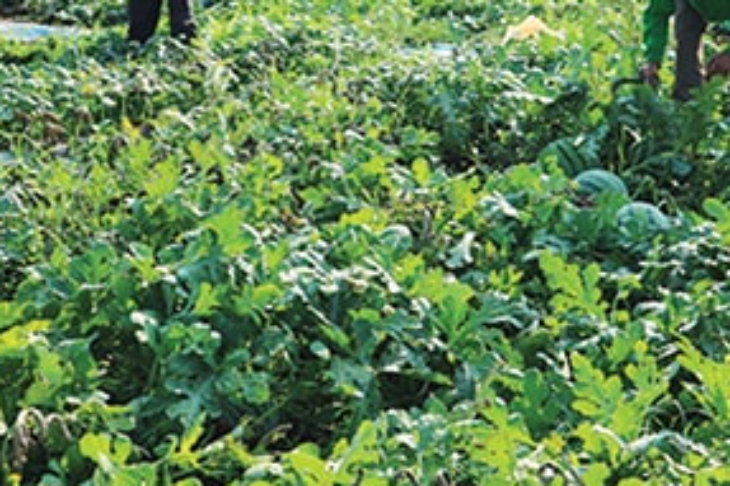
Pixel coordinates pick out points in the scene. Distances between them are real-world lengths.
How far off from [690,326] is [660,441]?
0.93 m

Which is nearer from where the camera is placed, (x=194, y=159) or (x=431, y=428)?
(x=431, y=428)

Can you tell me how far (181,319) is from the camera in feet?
15.2

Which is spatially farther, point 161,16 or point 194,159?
point 161,16

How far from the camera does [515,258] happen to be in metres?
5.55

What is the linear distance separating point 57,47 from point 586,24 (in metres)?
3.50

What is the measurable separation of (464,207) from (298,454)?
2.18 meters

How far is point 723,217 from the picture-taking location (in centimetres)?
531

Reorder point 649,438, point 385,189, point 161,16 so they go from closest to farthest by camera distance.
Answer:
1. point 649,438
2. point 385,189
3. point 161,16

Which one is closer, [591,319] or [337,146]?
[591,319]

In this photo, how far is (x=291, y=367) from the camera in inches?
181

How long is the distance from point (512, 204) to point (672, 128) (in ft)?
3.66

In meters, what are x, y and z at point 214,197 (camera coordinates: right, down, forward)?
(-0.57, -0.18, 5.70)

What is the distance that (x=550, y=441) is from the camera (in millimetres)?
3881

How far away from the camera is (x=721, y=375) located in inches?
158

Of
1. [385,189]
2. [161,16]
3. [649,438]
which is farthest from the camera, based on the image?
[161,16]

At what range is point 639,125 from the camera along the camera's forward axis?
6726mm

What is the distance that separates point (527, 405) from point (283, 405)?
0.83 m

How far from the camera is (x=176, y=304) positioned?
4.81m

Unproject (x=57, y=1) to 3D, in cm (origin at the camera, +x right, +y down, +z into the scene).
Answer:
(-249, -196, 1209)

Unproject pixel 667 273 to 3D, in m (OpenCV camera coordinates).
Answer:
(1.09, 0.11, 5.23)

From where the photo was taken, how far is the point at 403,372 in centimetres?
460

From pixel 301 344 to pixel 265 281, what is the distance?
238 mm
